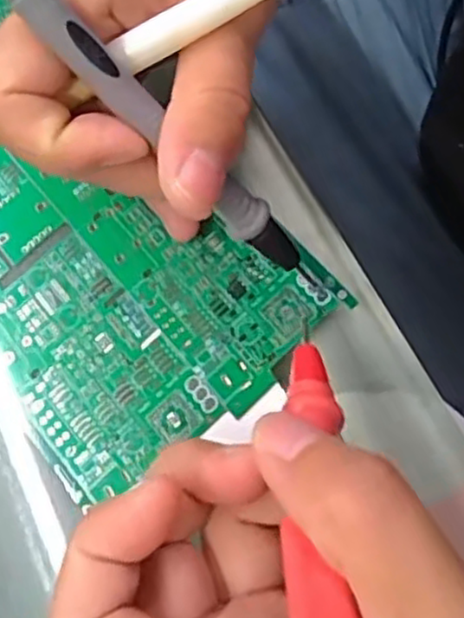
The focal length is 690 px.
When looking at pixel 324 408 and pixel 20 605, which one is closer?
pixel 324 408

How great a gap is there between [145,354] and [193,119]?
83 mm

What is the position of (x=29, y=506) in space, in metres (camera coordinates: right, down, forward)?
(-0.060, 0.056, 0.212)

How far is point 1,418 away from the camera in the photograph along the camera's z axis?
0.710 feet

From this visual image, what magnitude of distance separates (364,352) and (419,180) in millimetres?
258

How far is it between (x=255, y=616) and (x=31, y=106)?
12.6cm

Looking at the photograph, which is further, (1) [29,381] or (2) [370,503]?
(1) [29,381]

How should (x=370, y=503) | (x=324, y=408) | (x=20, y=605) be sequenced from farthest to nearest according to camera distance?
(x=20, y=605)
(x=324, y=408)
(x=370, y=503)

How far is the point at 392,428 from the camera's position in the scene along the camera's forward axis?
218 mm

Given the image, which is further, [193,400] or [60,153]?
[193,400]

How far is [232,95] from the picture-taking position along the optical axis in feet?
0.532

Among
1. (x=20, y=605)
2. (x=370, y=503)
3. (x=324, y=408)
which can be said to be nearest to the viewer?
(x=370, y=503)

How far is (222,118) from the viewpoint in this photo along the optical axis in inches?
6.36

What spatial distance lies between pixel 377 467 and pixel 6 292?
130mm

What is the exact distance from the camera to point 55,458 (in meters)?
0.214

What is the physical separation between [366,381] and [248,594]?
0.230 feet

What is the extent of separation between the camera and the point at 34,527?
0.692 feet

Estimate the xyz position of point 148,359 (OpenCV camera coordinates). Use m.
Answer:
(-0.026, 0.015, 0.216)

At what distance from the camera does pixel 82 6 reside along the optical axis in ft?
0.508

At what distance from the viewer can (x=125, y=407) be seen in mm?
215

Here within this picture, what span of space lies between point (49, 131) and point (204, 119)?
38mm

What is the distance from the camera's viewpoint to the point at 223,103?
161mm

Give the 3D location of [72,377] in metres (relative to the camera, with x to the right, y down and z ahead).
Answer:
(-0.050, 0.020, 0.217)
